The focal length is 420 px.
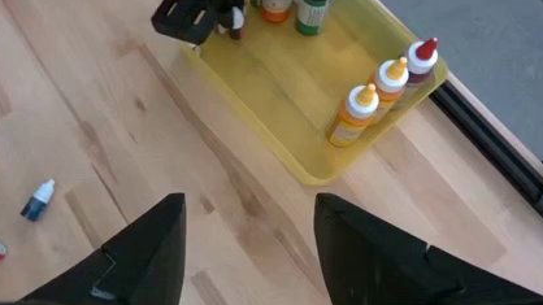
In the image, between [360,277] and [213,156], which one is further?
[213,156]

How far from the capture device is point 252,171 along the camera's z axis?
0.469 m

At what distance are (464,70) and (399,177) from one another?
117.6 cm

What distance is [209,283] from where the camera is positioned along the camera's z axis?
0.432m

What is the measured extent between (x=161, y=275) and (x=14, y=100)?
504 millimetres

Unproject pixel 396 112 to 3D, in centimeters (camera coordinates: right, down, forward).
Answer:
(12.7, -4.2, 45.4)

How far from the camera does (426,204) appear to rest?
1.542 feet

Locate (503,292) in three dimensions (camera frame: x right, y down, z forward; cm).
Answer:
(3.4, 2.1, 6.7)

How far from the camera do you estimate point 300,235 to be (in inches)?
17.82

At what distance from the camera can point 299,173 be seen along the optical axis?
17.00 inches

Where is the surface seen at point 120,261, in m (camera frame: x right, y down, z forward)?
(-0.025, 0.018, 0.068)

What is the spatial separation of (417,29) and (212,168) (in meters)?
1.295

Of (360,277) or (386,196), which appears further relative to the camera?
(386,196)

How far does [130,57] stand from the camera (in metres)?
0.502

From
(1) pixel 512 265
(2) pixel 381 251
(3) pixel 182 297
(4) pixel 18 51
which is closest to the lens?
(2) pixel 381 251

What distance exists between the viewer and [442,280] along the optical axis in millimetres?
70

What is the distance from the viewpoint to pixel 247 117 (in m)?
0.472

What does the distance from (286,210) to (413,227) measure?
0.132 m

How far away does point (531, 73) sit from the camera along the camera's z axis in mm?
1509

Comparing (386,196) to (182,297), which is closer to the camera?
(182,297)

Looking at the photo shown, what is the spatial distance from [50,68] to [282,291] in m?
0.380

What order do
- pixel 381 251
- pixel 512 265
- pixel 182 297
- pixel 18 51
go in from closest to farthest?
pixel 381 251 < pixel 182 297 < pixel 512 265 < pixel 18 51

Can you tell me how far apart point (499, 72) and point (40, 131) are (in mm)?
1477
